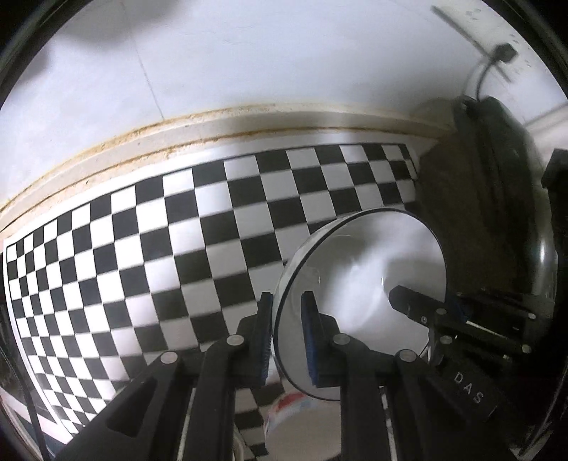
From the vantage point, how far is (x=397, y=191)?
296 mm

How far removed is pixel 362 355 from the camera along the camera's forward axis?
0.217ft

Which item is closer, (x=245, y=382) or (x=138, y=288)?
(x=245, y=382)

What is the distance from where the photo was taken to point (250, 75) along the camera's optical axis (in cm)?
18.7

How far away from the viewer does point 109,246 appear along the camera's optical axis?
217 millimetres

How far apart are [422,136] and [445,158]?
14.1 cm

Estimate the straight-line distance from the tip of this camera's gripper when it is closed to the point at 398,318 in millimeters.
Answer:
91

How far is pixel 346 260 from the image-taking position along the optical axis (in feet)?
0.470

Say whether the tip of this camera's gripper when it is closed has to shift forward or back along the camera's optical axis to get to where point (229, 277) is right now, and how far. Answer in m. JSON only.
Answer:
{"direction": "forward", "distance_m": 0.112}

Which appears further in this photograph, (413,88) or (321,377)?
(413,88)

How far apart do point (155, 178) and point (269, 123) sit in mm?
170

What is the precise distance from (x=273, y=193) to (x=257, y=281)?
0.107 m

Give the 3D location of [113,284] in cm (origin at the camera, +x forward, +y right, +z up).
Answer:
(21.3, -22.5, -5.7)

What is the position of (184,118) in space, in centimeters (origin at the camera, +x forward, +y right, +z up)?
(21.9, -12.7, 15.4)

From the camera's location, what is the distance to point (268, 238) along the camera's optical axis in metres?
0.255

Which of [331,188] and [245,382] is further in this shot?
[331,188]

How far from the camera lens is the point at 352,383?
0.175ft

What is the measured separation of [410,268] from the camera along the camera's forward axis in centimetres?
12.9

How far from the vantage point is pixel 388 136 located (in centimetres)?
30.7

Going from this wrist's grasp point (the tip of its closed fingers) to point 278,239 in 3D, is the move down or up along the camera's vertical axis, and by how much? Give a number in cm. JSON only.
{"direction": "up", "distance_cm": 3.6}

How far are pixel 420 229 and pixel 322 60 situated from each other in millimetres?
206

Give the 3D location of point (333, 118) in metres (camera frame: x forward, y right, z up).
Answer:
(0.276, 0.071, 0.181)

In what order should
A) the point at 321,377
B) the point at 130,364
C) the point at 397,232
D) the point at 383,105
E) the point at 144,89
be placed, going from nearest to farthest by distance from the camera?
the point at 321,377
the point at 397,232
the point at 144,89
the point at 130,364
the point at 383,105

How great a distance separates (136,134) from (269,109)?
18.2 cm

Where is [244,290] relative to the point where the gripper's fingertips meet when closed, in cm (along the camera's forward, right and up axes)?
(11.3, -4.8, -2.2)

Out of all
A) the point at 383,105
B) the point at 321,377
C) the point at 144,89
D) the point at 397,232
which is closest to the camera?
the point at 321,377

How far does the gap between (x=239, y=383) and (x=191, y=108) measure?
0.281 meters
